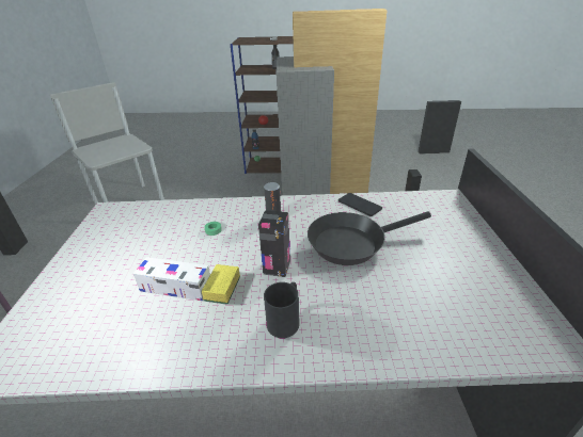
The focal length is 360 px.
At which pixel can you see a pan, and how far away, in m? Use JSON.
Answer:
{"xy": [351, 236], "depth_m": 1.163}

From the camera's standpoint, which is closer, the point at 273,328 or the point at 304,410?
the point at 273,328

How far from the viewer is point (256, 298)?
3.147 feet

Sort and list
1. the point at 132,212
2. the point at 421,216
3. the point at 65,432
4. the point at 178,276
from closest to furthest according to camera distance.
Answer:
the point at 178,276, the point at 421,216, the point at 132,212, the point at 65,432

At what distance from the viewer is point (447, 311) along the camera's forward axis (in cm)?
90.5

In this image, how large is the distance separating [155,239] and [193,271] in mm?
310

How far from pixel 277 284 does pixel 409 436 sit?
957 mm

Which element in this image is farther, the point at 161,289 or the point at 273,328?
the point at 161,289

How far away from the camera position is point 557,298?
90.1cm

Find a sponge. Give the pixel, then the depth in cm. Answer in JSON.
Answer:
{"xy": [221, 284], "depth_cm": 95.3}

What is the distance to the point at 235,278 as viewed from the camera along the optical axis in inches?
38.82

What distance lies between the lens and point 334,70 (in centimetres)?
222.5

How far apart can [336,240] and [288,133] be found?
137.9cm

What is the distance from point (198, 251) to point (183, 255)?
47 mm

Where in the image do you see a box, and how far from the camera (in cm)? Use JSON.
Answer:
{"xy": [172, 278], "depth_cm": 93.3}

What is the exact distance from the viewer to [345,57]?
7.149 ft

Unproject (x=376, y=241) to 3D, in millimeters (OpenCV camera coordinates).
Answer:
(268, 72, 1122)

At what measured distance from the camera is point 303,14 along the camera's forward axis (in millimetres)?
2040

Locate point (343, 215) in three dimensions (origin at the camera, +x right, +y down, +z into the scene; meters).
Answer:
(0.175, -0.009, 1.203)

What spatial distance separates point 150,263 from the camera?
3.228 feet
